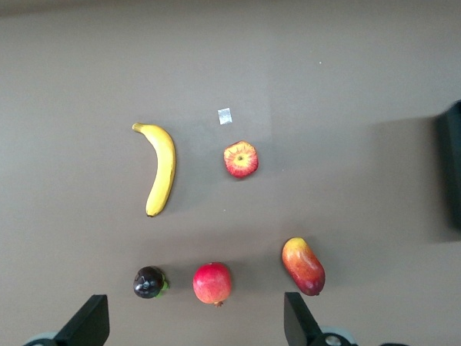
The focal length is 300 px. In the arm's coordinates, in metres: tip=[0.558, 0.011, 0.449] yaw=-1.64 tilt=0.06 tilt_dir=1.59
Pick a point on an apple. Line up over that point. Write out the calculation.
Apple: at (239, 155)
Where the gripper would land: (224, 197)
Error right in the picture: about 0.030 m
Error up in the picture: about 0.084 m
Picture right, in the arm's axes = (cos(yaw), sin(yaw)) = (cos(-1.64), sin(-1.64)) = (-0.069, -0.998)
Picture up, in the arm's axes = (-sin(yaw), cos(yaw)) = (0.998, -0.069)
Move = error right * picture right + error up * picture up = 0.030 * (-0.069, -0.998) + 0.084 * (0.998, -0.069) = (0.082, -0.036) m
Goal = tip + move = (0.558, 0.011) + (0.082, -0.036) = (0.640, -0.025) m
Distance to move = sqrt(0.082^2 + (-0.036)^2) = 0.090 m
Lined up to begin with (within 0.02 m)? 0.090 >= 0.02, so no
